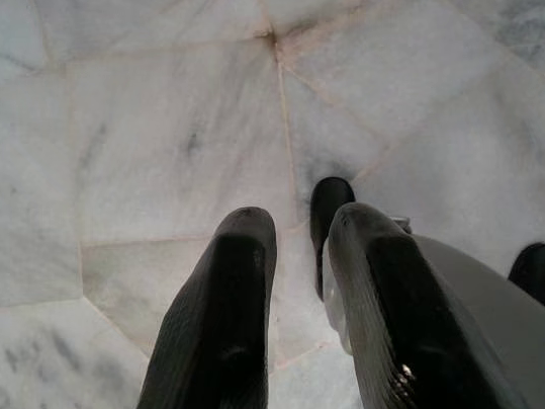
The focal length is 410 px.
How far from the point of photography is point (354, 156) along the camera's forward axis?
25.65 inches

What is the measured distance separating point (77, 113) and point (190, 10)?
0.853 ft

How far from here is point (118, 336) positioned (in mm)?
701

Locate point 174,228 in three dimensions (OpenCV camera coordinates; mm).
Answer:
(-162, 39, 685)

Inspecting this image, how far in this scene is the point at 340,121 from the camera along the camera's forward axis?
0.652m

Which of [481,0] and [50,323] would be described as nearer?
[481,0]

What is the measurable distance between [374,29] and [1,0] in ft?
2.127

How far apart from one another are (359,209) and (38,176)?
0.748m

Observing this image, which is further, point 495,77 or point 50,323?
point 50,323

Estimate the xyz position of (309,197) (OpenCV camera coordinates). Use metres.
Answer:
(0.059, -0.011, 0.659)

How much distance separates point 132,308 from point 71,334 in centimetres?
12.1

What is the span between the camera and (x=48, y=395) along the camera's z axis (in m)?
0.718

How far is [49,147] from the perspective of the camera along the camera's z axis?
2.318ft

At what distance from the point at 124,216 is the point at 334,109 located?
38.8cm

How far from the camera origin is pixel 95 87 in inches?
27.34

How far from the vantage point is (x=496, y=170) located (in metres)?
0.637

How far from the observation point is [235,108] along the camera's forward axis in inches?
26.28

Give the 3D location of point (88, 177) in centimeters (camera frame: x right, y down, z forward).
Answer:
(-31.3, -4.6, 70.0)

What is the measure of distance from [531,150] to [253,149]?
432 mm

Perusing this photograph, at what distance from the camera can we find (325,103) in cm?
65.3
